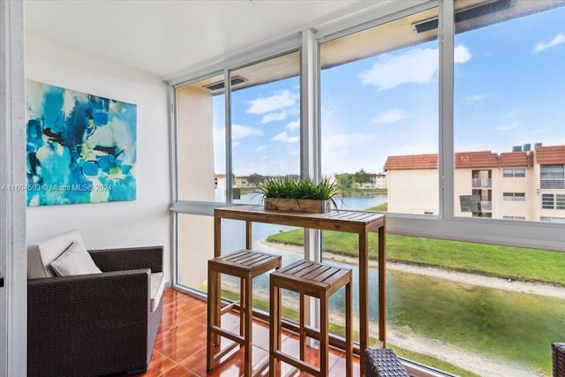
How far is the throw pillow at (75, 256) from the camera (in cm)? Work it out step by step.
Edge pixels: (50, 266), (98, 266)
True size ~ 34.9 cm
Size in pixels = 98 - 50 = 48 px
Focal length ~ 280 px
Depth = focal length * true size / size in pixels = 280 * 34.9 / 48 = 203.6 cm
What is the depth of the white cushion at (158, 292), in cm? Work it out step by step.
Edge pixels: (154, 272), (155, 311)
True size ~ 31.9 cm
Size in pixels = sqrt((155 - 154)**2 + (311 - 272)**2) = 39 px
Depth = focal length * true size / size in pixels = 280 * 31.9 / 39 = 229.0 cm
